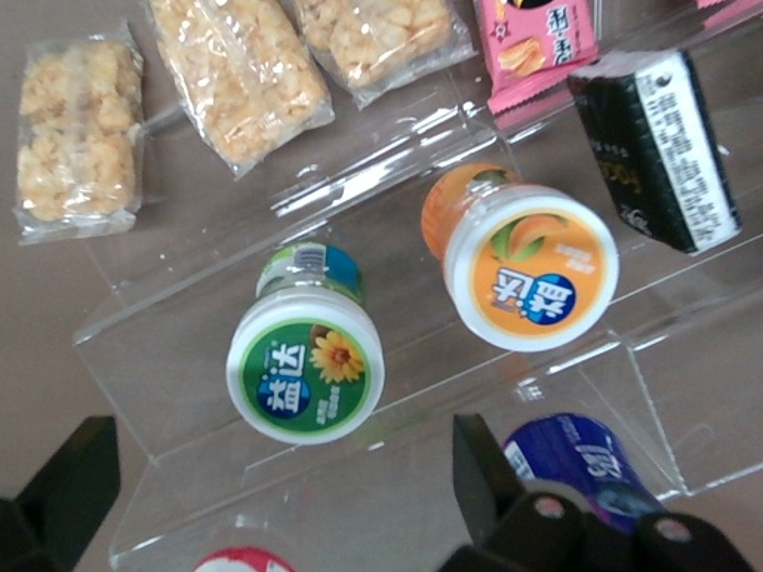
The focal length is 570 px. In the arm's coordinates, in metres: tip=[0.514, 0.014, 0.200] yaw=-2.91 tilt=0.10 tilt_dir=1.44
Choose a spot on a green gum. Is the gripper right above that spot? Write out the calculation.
Green gum: at (305, 365)
Where the gripper would land: (302, 356)
Gap right in the image ≈ 0.001 m
Gap up in the image ≈ -0.003 m
Image right, in the arm's axes = (cos(yaw), sin(yaw)) = (cos(-2.91), sin(-2.91)) = (-0.973, -0.230)
Image up, in the arm's axes = (-sin(yaw), cos(yaw)) = (0.230, -0.973)
Move = gap right × image right + gap up × image up = 0.001 × (-0.973, -0.230) + (-0.003) × (0.230, -0.973) = (-0.002, 0.003) m
Target = tip + move = (0.514, 0.014) + (-0.002, 0.003) = (0.512, 0.017) m
Distance to move = √((-0.002)² + 0.003²) = 0.004 m
Lined up (within 0.02 m)? 0.004 < 0.02, so yes
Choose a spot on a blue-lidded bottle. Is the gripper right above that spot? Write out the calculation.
Blue-lidded bottle: at (580, 460)
Where the gripper would land: (302, 356)
Gap right in the image ≈ 0.094 m
Gap up in the image ≈ -0.037 m
Image right, in the arm's axes = (cos(yaw), sin(yaw)) = (cos(-2.91), sin(-2.91)) = (-0.973, -0.230)
Image up, in the arm's axes = (-sin(yaw), cos(yaw)) = (0.230, -0.973)
Move = gap right × image right + gap up × image up = 0.094 × (-0.973, -0.230) + (-0.037) × (0.230, -0.973) = (-0.100, 0.014) m
Target = tip + move = (0.514, 0.014) + (-0.100, 0.014) = (0.414, 0.028) m
Distance to move = √((-0.100)² + 0.014²) = 0.101 m
Lined up (within 0.02 m)? 0.101 ≥ 0.02, so no
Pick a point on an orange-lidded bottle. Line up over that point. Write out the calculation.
Orange-lidded bottle: at (531, 273)
Where the gripper would land: (302, 356)
Gap right in the image ≈ 0.075 m
Gap up in the image ≈ 0.027 m
Image right, in the arm's axes = (cos(yaw), sin(yaw)) = (cos(-2.91), sin(-2.91)) = (-0.973, -0.230)
Image up, in the arm's axes = (-sin(yaw), cos(yaw)) = (0.230, -0.973)
Move = gap right × image right + gap up × image up = 0.075 × (-0.973, -0.230) + 0.027 × (0.230, -0.973) = (-0.067, -0.044) m
Target = tip + move = (0.514, 0.014) + (-0.067, -0.044) = (0.447, -0.030) m
Distance to move = √((-0.067)² + (-0.044)²) = 0.080 m
Lined up to begin with (within 0.02 m)? 0.080 ≥ 0.02, so no
